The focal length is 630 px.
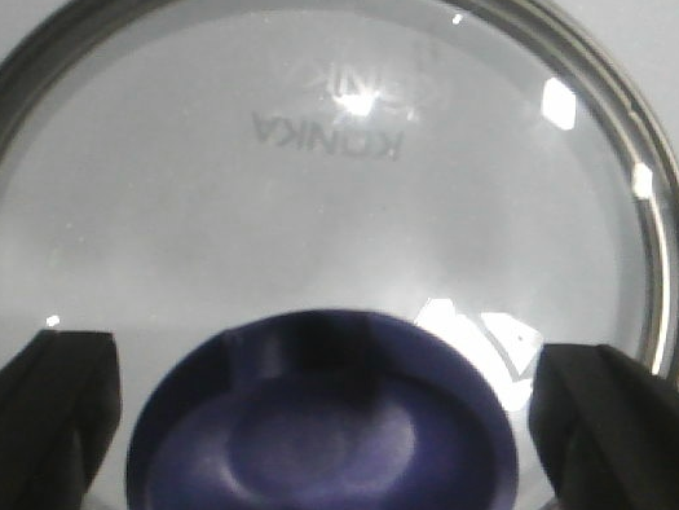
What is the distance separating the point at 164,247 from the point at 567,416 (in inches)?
3.75

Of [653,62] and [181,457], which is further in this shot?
[653,62]

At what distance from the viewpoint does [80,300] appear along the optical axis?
0.498 feet

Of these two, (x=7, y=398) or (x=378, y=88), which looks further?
(x=378, y=88)

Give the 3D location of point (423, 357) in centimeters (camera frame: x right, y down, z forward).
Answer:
(1.3, 1.6, 9.7)

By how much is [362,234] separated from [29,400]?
84 mm

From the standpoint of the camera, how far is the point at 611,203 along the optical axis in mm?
151

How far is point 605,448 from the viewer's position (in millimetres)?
84

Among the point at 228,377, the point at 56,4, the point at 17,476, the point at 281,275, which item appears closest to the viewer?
the point at 17,476

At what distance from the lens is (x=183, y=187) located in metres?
0.144

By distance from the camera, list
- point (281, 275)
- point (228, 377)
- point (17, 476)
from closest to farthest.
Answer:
point (17, 476), point (228, 377), point (281, 275)

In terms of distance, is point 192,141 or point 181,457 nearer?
point 181,457

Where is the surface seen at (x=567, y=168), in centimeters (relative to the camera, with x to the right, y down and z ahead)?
(5.3, -2.0, 14.8)

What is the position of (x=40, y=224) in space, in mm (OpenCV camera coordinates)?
(-69, -7, 146)

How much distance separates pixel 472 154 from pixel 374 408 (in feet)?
0.222

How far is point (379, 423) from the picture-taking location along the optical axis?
0.106 meters

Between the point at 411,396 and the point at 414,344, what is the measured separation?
0.037 feet

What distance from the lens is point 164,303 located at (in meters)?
0.153

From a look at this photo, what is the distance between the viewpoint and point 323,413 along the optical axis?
0.106 metres

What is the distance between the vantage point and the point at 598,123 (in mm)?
145

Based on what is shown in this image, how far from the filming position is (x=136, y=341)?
0.511 feet

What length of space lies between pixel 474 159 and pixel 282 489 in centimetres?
8.3
